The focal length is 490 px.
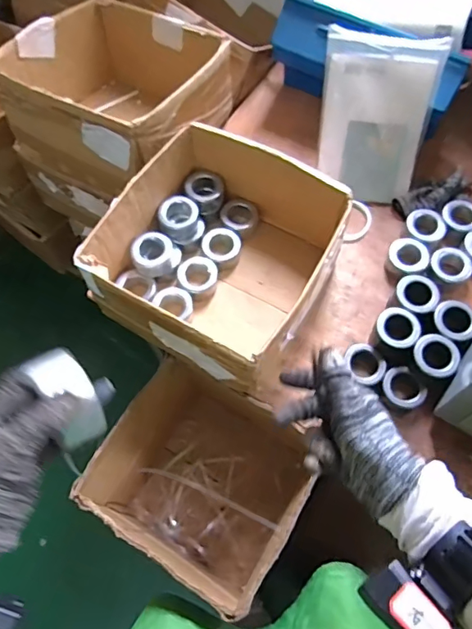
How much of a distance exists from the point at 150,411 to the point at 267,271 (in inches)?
12.90

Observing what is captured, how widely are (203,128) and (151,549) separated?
665mm

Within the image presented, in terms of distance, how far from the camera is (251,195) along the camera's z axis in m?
0.875

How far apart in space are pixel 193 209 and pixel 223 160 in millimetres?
97

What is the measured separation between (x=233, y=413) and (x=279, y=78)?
738mm

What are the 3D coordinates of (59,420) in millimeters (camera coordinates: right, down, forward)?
(-124, 74, 344)

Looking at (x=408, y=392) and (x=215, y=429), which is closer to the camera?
(x=408, y=392)

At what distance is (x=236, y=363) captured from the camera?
2.158 ft

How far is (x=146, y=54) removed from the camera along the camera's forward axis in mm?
1062

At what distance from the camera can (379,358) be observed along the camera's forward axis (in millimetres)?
782

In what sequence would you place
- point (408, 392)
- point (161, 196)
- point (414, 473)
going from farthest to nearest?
1. point (161, 196)
2. point (408, 392)
3. point (414, 473)

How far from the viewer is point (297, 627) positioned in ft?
2.272

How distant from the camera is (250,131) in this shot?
3.341 ft

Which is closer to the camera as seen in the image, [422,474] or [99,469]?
[422,474]

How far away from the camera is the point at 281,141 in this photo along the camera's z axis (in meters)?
1.016

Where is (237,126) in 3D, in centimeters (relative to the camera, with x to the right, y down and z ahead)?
(0.3, -39.0, 101.7)

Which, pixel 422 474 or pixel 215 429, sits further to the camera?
pixel 215 429

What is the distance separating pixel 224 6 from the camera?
4.029 feet

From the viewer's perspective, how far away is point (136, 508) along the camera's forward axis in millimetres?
1012

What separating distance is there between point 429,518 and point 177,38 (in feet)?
3.133

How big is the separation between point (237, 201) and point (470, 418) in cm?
52.1

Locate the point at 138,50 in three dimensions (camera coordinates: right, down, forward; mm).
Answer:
(-211, -568, 1056)

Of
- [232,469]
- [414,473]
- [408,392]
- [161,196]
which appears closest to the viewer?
[414,473]
